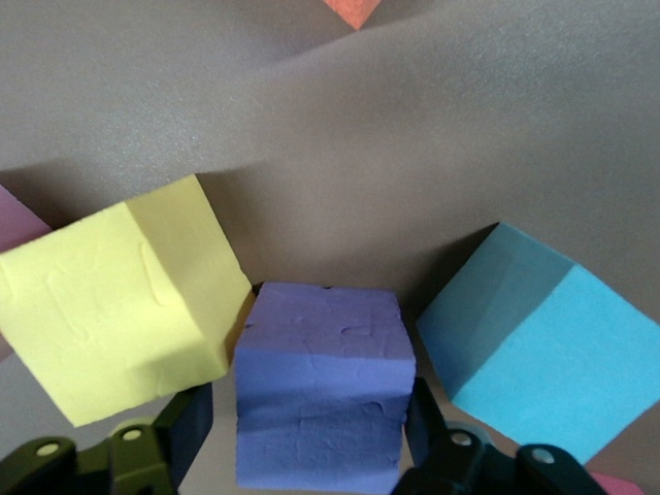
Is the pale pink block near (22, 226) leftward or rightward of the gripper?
left
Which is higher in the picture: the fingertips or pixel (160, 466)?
the fingertips
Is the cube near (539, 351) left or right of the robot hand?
right
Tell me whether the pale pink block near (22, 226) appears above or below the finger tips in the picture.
above
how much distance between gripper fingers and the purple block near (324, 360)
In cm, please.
roughly 4.4 cm
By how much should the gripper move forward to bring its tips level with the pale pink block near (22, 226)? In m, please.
roughly 0.005 m
